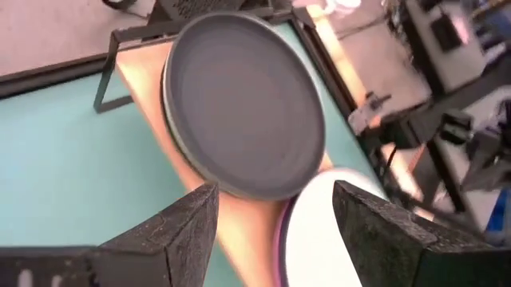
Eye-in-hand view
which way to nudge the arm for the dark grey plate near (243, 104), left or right Left
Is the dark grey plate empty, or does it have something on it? It is empty.
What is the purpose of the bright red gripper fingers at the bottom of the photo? The gripper fingers are black, not red.
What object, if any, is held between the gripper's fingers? Nothing appears to be held.
